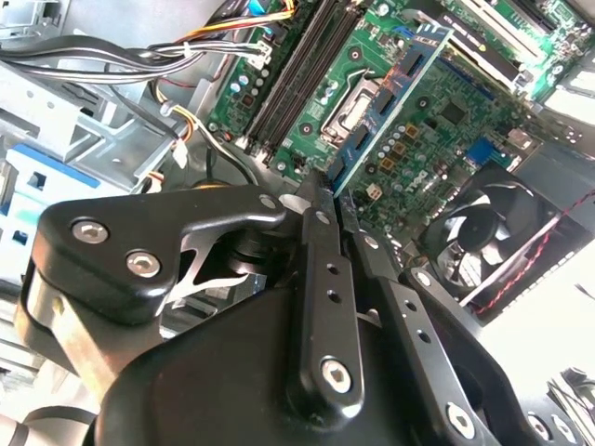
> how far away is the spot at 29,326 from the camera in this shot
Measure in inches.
roughly 3.3in
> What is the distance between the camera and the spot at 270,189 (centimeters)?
roughly 38.0cm
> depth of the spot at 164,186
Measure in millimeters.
roughly 377mm
